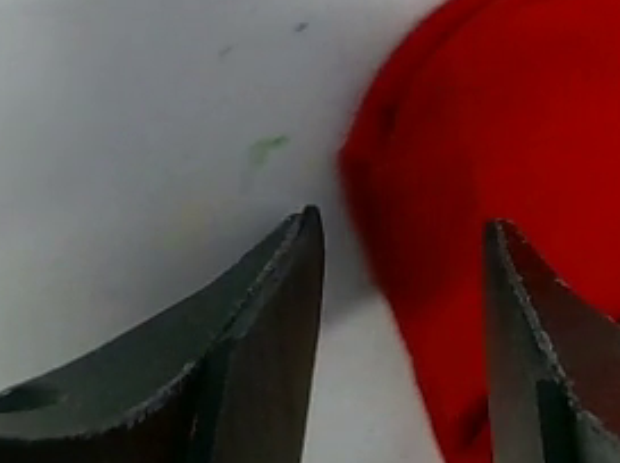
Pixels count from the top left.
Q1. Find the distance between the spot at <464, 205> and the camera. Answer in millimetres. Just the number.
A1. 160

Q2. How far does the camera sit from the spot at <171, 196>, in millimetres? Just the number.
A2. 141

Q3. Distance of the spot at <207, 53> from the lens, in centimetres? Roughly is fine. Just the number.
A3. 13

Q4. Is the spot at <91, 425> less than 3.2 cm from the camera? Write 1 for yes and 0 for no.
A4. 0

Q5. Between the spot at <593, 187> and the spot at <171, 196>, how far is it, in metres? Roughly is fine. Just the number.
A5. 0.08

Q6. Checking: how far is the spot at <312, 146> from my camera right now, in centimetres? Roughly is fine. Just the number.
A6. 15

